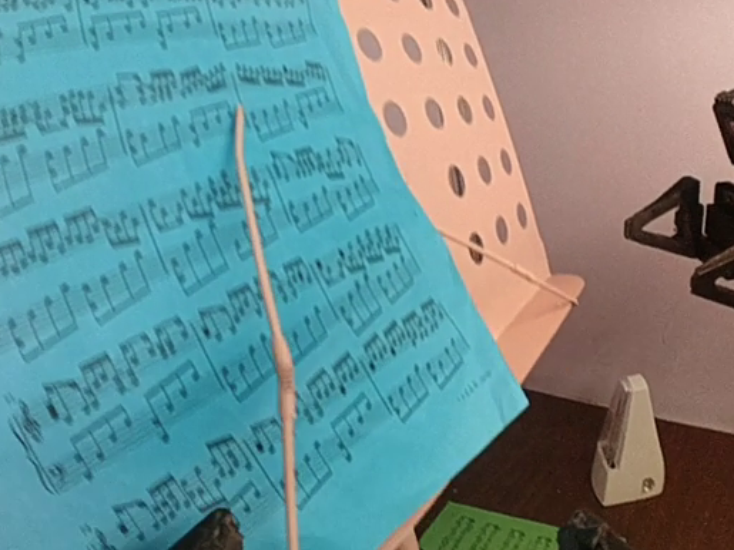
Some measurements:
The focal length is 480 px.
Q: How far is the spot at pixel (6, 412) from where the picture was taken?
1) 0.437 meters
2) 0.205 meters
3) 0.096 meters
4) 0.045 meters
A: 3
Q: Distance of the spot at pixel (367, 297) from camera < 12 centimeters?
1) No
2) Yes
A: 1
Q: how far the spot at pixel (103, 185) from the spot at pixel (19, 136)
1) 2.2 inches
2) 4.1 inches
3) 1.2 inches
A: 3
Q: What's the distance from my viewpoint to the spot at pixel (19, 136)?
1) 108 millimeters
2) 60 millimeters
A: 1
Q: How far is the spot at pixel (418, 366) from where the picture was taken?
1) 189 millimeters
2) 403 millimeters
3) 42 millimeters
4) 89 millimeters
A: 1
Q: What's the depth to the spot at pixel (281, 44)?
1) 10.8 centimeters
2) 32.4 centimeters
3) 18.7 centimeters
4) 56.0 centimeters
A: 3
